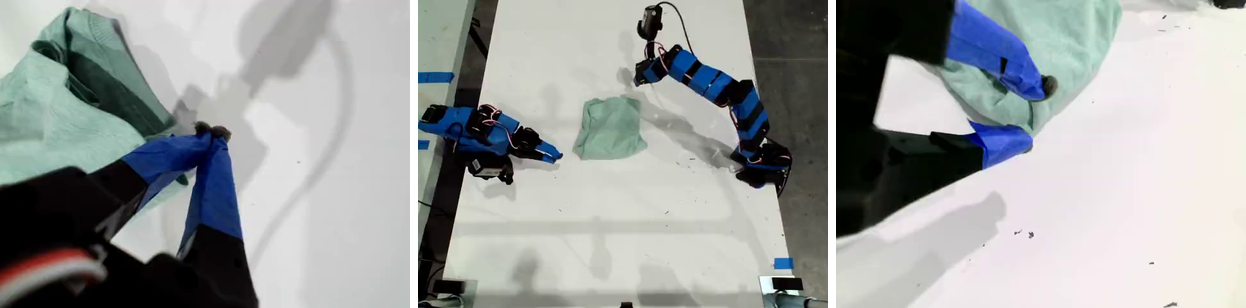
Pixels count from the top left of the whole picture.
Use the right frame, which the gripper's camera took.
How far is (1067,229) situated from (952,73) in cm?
13.7

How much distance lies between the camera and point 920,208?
0.476 feet

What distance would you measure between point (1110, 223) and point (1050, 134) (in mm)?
77

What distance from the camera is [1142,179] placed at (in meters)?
0.18

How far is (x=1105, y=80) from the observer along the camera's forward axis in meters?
0.24

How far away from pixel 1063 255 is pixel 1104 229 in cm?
2.9

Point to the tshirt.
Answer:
(1060,39)

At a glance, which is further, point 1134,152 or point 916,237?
point 1134,152

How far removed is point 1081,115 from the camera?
0.695 feet

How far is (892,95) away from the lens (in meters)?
0.19

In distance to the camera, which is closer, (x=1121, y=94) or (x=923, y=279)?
(x=923, y=279)

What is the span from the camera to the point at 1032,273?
5.44 inches

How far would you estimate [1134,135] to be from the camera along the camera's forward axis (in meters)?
0.21

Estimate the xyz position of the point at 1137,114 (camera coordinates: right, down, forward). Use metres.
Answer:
(0.067, -0.031, 0.225)

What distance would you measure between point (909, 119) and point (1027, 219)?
0.344 ft

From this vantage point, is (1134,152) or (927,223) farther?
(1134,152)

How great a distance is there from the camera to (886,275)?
128 millimetres

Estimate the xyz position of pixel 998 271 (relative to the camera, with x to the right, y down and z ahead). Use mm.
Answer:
(-28, 66, 136)
